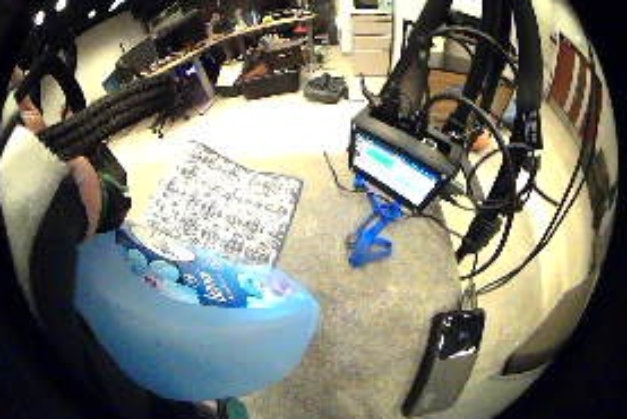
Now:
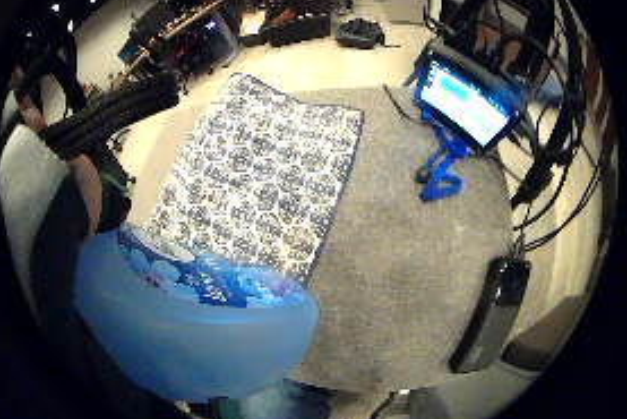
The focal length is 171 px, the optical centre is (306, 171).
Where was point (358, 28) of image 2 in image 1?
[325, 84]
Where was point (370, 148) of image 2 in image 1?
[304, 216]
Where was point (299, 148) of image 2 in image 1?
[242, 216]
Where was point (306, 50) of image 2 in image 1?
[275, 105]
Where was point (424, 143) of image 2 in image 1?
[356, 210]
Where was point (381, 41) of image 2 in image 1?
[345, 96]
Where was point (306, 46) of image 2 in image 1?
[276, 100]
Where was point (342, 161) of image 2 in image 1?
[278, 230]
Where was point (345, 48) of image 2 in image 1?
[311, 103]
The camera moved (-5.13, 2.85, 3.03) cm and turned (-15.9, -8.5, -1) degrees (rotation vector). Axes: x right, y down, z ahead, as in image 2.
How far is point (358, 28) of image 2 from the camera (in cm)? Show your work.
Same point in image 1: (325, 84)
Lens distortion: too large to triangulate
Depth ≈ 100.0 cm
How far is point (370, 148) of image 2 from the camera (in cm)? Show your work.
Same point in image 1: (304, 216)
Lens distortion: small
With the camera's turn undone = (304, 216) rotated by (15.9, 8.5, 1) degrees = (329, 168)
Disparity in x = 329 - 370 = -41 px
Pixels from centre = 329 - 306 = 23 px
Depth = (focal length × move right - pixels from centre × move ahead) / disparity = (171 × (-5.13) - 23 × 3.03) / (-41) = (-877.23 - 69.69) / (-41) = -946.92 / (-41) = 23.1 cm
